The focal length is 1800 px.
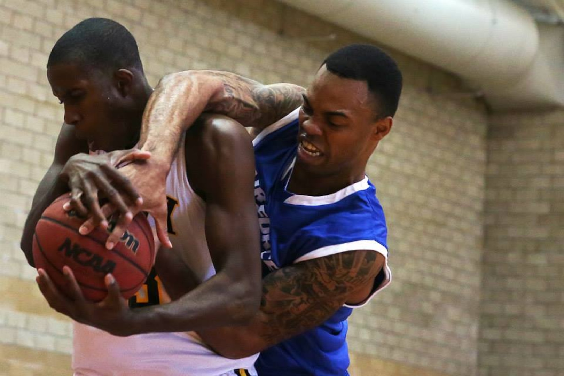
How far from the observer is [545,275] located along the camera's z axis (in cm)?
2093

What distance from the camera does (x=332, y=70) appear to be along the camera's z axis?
6771 millimetres

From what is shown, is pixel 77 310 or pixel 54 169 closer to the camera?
pixel 77 310

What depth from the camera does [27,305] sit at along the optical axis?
47.0 feet

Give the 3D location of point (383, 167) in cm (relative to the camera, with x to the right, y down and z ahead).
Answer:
(112, -22, 1989)

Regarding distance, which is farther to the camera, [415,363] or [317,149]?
[415,363]

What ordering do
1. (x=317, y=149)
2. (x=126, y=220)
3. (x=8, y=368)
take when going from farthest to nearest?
1. (x=8, y=368)
2. (x=317, y=149)
3. (x=126, y=220)

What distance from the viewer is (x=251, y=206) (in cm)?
604

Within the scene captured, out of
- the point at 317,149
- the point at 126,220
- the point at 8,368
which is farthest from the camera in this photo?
the point at 8,368

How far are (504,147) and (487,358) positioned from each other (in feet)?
8.66

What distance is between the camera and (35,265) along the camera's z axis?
5601mm

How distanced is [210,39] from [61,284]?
1225 cm

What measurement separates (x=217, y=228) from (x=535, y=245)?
15.7m

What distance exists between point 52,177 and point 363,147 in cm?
120

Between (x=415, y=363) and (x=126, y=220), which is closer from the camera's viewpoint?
(x=126, y=220)

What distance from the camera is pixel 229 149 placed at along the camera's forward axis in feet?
19.7

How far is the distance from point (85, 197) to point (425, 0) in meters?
13.3

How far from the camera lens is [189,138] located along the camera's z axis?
6.20m

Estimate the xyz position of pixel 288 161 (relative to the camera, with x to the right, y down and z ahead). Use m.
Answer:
(0.02, -0.10, 7.11)

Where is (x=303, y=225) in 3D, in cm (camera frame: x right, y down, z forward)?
(8, 14, 670)

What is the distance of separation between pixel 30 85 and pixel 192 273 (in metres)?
8.80

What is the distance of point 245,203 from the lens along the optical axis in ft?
19.7

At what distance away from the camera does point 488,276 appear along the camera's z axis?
71.1 feet
